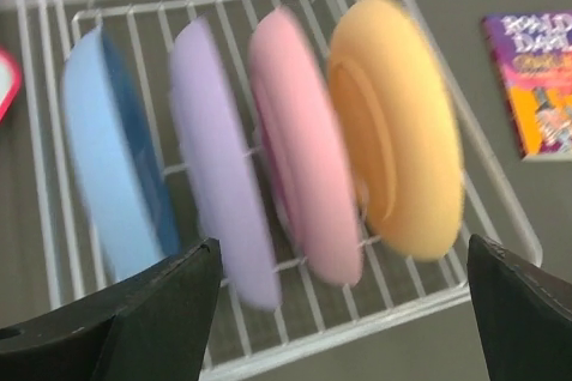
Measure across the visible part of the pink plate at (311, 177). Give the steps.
Actual size ≈ 17.0 cm
Opposite edges: (272, 12), (335, 283)
Size in the image = √((335 - 272)² + (283 - 12)²) = 278 px
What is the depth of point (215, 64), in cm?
24.1
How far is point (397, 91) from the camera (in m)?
0.27
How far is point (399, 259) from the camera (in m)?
0.43
